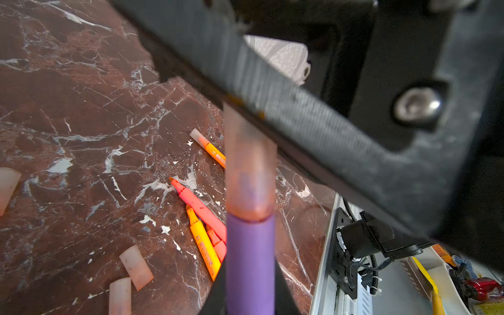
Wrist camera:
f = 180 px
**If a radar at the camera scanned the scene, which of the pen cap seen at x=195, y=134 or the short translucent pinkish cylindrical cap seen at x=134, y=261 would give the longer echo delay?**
the pen cap

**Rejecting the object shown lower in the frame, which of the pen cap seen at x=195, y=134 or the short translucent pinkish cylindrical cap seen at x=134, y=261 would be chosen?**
the pen cap

